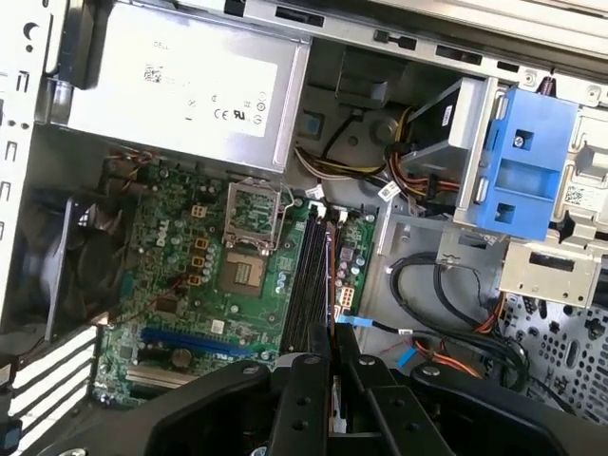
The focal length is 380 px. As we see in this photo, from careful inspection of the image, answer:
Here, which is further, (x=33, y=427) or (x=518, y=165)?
(x=33, y=427)

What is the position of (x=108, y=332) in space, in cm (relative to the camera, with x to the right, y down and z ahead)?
(-19.5, 10.0, 37.0)

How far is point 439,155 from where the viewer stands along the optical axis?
0.843 ft

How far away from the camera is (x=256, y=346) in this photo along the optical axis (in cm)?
37.5

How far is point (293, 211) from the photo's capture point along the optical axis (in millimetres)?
365

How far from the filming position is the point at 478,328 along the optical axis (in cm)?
35.7

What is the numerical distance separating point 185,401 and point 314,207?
0.871 ft

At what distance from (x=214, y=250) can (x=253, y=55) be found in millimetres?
197

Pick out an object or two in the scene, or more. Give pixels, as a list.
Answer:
- ram (332, 286)

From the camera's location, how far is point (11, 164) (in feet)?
0.662

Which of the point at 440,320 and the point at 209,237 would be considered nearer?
the point at 209,237

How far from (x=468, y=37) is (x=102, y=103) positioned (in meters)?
0.210

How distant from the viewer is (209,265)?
35.9 centimetres

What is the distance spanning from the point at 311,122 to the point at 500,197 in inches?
8.06

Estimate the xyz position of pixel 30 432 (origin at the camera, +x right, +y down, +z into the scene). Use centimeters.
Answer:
(-21.3, 15.6, 28.9)

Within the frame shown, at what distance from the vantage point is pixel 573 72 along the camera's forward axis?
0.213 m

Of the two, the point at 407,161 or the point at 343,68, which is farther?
the point at 407,161

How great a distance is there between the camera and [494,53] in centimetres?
20.9
